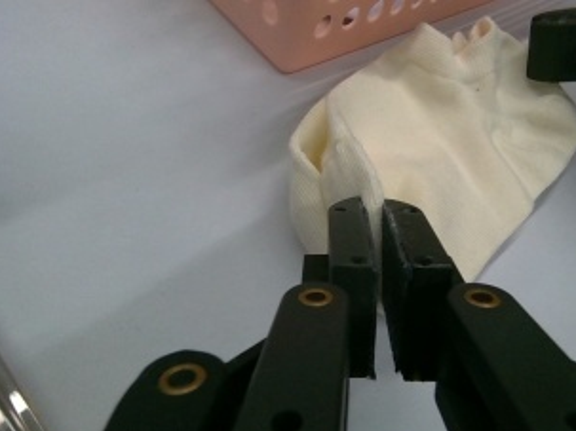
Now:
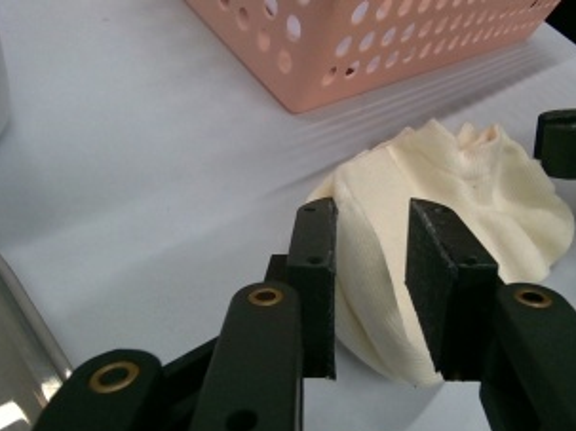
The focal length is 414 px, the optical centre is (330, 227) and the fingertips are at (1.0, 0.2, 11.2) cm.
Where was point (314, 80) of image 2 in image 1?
[306, 32]
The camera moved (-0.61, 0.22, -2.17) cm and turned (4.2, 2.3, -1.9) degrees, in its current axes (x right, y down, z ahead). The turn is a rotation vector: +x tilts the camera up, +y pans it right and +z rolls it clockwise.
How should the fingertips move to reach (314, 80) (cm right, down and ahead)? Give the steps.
Match in image 1: (306, 32)
Lens distortion: small
With the camera's turn undone = (306, 32) rotated by (-4.2, -2.3, 1.9) degrees = (296, 66)
Disparity in x = 296 - 314 = -18 px
Pixels from centre = 296 - 330 = -34 px
Depth = (focal length * move right - pixels from centre * move ahead) / disparity = (414 * (-0.61) - (-34) * (-2.17)) / (-18) = (-252.54 - 73.78) / (-18) = -326.32 / (-18) = 18.1 cm
Right of the camera = (x - centre x) * depth / focal length = (314 - 330) * 18.1 / 414 = -0.7 cm
Down from the camera = (y - centre y) * depth / focal length = (80 - 227) * 18.1 / 414 = -6.4 cm
From the fingertips = (right, down, depth) - fingertips = (-0.7, -6.4, 18.1) - (1.0, 0.2, 11.2) = (-1.7, -6.6, 6.9) cm
Between the fingers? no
